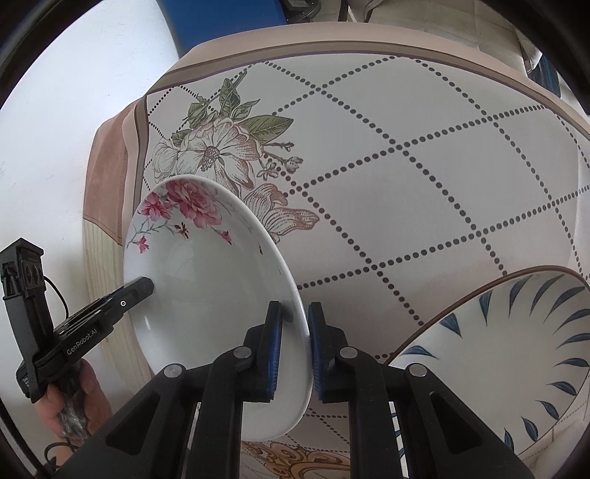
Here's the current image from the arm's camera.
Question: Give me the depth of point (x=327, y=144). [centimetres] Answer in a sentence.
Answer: The camera is 11.9 cm from point (x=327, y=144).

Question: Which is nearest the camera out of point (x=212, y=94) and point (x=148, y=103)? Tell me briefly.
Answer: Going with point (x=212, y=94).

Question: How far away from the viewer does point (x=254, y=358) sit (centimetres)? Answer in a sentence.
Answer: I'd say 7.6 cm.

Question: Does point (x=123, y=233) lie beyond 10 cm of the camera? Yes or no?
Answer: Yes.

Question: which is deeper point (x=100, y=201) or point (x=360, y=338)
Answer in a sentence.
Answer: That would be point (x=100, y=201).

